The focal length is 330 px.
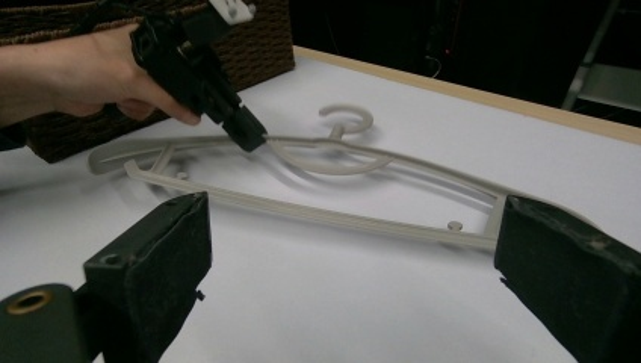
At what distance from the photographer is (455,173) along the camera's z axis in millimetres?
306

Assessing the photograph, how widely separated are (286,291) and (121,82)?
21.7 cm

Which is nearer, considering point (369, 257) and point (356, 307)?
point (356, 307)

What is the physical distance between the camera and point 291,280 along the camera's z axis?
0.231 m

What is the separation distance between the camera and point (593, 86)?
137.8 centimetres

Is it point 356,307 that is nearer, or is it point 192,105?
point 356,307

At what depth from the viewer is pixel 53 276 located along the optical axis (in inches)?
9.70

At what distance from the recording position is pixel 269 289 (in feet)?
0.743

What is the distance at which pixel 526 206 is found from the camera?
8.1cm

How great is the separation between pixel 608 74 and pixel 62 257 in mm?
1813

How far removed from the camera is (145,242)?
0.064 metres

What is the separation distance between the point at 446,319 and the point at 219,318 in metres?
0.143

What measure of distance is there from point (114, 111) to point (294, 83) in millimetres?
270

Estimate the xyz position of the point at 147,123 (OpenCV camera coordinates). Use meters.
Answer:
(-0.223, -0.075, 0.423)

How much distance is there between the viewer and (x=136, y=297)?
0.193 feet

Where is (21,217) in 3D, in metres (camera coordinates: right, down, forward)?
(-0.276, 0.033, 0.302)

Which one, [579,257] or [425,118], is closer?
[579,257]
